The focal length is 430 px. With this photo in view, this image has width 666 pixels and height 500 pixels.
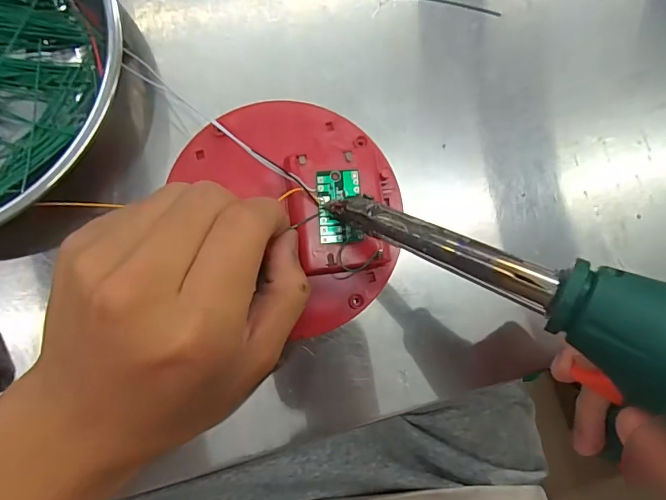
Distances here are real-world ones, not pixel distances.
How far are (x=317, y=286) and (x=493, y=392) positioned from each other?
0.684 feet

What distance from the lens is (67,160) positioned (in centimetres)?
18.6

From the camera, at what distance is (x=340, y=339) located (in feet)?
1.10

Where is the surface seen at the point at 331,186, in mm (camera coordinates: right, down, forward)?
(-1, -31, 210)

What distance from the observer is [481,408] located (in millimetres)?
343

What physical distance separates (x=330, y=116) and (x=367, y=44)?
53 millimetres

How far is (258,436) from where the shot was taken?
0.30m

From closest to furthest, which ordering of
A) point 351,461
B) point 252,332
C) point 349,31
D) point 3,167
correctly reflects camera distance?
point 252,332
point 3,167
point 349,31
point 351,461

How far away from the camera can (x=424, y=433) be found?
33.6cm

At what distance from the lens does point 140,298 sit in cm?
13.3

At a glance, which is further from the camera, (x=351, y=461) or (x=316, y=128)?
(x=351, y=461)

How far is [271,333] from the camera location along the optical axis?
0.580ft

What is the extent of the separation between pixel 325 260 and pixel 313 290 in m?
0.02

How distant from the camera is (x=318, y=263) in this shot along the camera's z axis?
0.681 ft

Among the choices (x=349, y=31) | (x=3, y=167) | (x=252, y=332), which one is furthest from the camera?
(x=349, y=31)

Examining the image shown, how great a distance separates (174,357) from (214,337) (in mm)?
13

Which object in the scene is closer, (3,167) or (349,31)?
(3,167)

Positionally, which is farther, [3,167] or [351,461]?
[351,461]

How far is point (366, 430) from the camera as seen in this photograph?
0.32m

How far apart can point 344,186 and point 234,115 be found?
71mm

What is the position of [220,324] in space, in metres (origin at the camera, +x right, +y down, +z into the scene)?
(-0.036, 0.024, 0.139)

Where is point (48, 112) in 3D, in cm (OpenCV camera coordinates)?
(-14.4, -6.9, 21.7)

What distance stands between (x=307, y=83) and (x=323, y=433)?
9.36 inches
